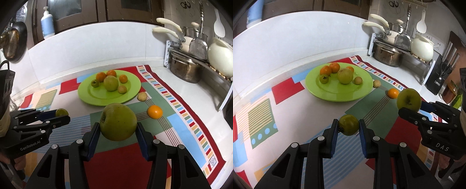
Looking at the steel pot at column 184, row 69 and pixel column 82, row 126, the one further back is the steel pot at column 184, row 69.
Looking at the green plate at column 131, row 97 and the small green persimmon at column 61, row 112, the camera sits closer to the small green persimmon.
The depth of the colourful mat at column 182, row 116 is 0.199 metres.
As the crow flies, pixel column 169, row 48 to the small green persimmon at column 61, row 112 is 0.533 metres.
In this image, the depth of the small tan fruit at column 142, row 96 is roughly 0.245 metres.
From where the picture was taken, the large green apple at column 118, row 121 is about 0.093 metres away.
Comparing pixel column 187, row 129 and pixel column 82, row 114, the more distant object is pixel column 82, row 114.
